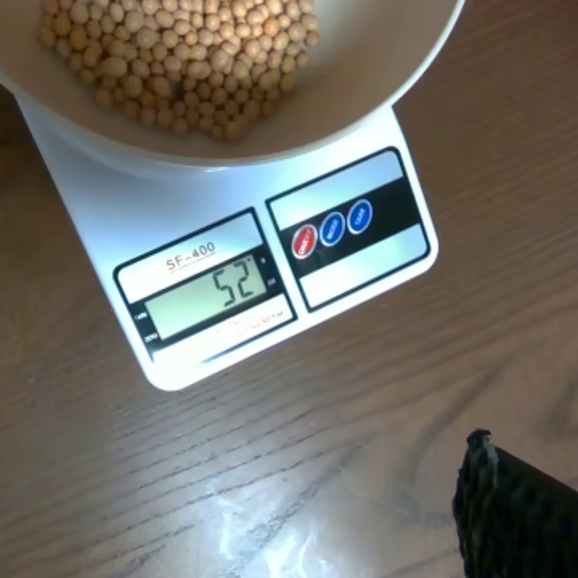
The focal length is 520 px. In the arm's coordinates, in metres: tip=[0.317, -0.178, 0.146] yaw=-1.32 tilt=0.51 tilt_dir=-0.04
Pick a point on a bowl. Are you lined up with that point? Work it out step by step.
Bowl: pixel (394, 84)
Going straight down, the gripper lands at: (169, 373)
Error right in the image ≈ 0.060 m
Error up in the image ≈ 0.099 m
Image right, in the arm's axes = (cos(yaw), sin(yaw)) = (cos(-1.32), sin(-1.32)) = (0.248, -0.969)
Image up, in the arm's axes = (-sin(yaw), cos(yaw)) = (0.969, 0.248)
Move = error right × image right + error up × image up = 0.060 × (0.248, -0.969) + 0.099 × (0.969, 0.248) = (0.111, -0.034) m
Goal = tip + move = (0.317, -0.178) + (0.111, -0.034) = (0.428, -0.212) m
Length of the move = √(0.111² + (-0.034)²) = 0.116 m
Lined up (within 0.02 m)? 0.116 ≥ 0.02, so no
